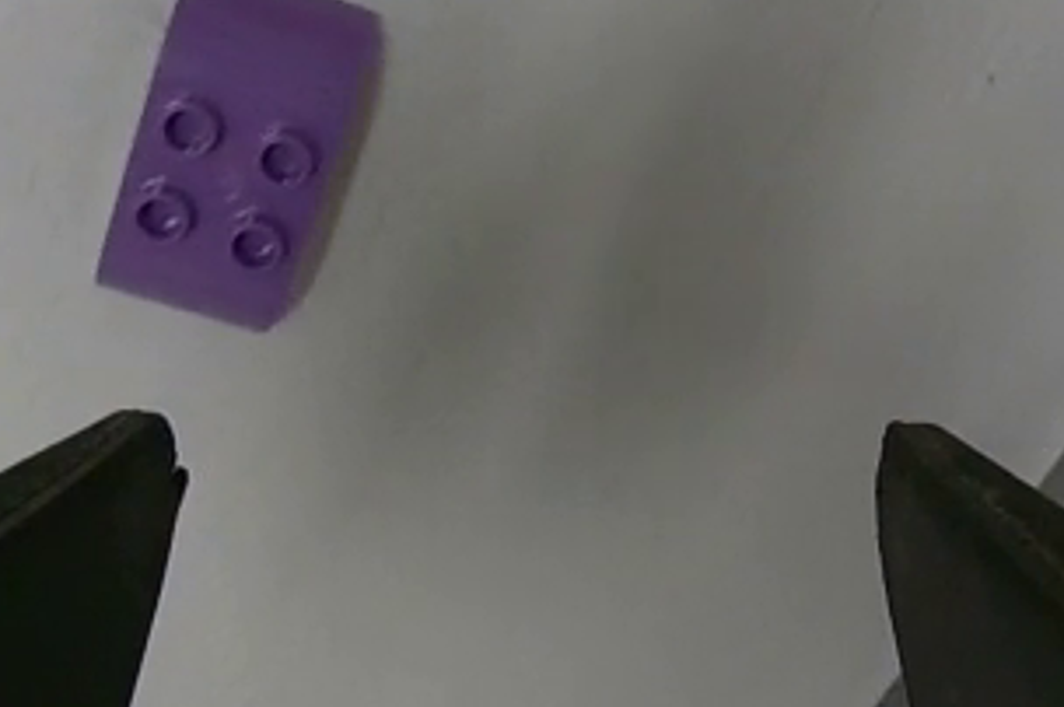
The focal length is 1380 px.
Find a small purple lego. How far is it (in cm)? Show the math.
Position in the image: (264, 82)
Edge pixels: (144, 116), (340, 179)
Apparent size = sqrt((340 - 144)^2 + (179 - 116)^2) = 206 px
Real size: about 3.3 cm
Depth = focal length * real size / apparent size = 1380 * 3.3 / 206 = 22.1 cm
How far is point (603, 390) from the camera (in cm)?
27.5
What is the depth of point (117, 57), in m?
0.24
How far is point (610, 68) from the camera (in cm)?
24.9
